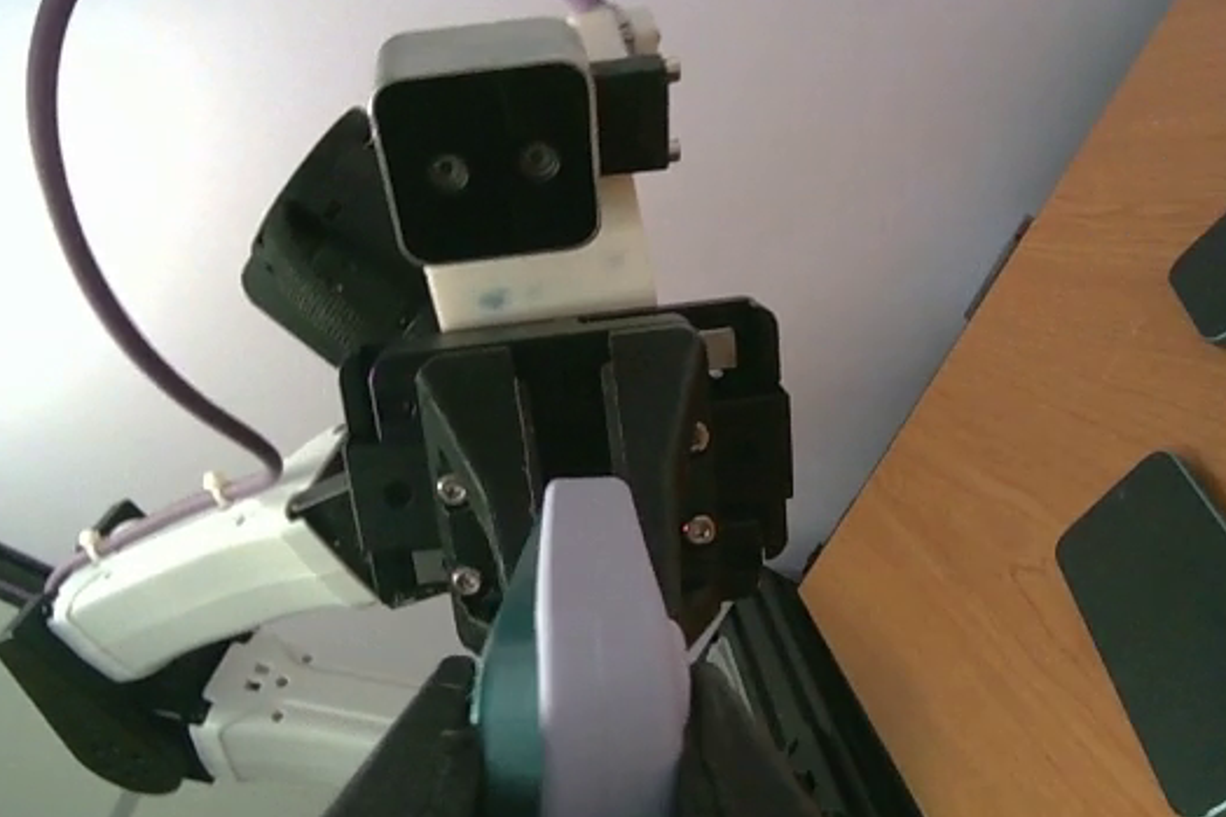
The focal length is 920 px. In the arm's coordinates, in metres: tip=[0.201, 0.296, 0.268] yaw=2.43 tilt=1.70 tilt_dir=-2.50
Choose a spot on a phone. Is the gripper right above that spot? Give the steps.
Phone: at (1206, 644)
Where the gripper would land: below the picture
Offset right in the picture ~ 0.016 m
Offset up in the picture ~ 0.216 m
Picture right, in the arm's axes = (cos(yaw), sin(yaw)) = (cos(2.43), sin(2.43)) = (-0.757, 0.653)
Picture up, in the arm's axes = (-sin(yaw), cos(yaw)) = (-0.653, -0.757)
Move = offset right * picture right + offset up * picture up = 0.016 * (-0.757, 0.653) + 0.216 * (-0.653, -0.757) = (-0.153, -0.153) m
New position = tip + move = (0.201, 0.296) + (-0.153, -0.153) = (0.048, 0.143) m
Length of the move = sqrt((-0.153)**2 + (-0.153)**2) = 0.216 m
Lined up (within 0.02 m)? 0.216 >= 0.02, so no
